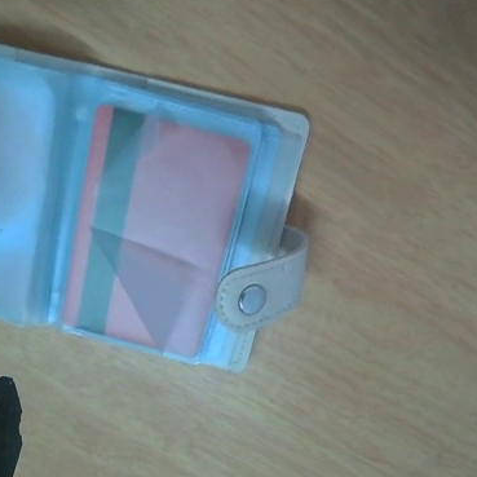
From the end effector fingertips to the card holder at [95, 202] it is 110 millimetres.
